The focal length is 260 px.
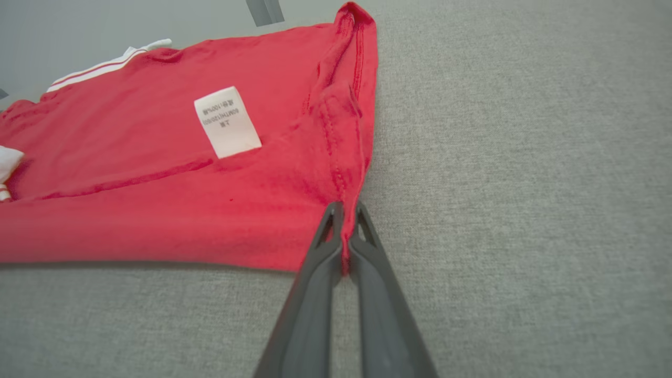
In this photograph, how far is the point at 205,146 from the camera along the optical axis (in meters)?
0.171

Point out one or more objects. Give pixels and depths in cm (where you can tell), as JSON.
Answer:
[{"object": "red fabric", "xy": [344, 230]}, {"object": "label", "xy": [227, 122], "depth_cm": 13.4}]

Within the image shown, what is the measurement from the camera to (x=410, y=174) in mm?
141

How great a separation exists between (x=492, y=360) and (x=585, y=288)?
0.048 metres

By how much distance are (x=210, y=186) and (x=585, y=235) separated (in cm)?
18.4

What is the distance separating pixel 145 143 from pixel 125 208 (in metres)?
0.059

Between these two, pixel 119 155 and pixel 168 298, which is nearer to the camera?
pixel 168 298

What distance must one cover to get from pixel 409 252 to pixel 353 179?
4.2cm

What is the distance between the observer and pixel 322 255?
3.01 inches

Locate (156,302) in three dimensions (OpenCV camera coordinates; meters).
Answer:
(-0.091, 0.058, 0.129)

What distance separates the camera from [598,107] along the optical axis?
14.8 cm

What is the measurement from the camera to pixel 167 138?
0.184 metres

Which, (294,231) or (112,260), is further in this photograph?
(112,260)

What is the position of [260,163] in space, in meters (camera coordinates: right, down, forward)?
(-0.041, -0.014, 0.141)

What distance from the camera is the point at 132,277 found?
0.138 meters

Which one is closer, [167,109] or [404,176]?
[404,176]

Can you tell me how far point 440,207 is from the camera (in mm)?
128

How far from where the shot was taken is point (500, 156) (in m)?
0.139
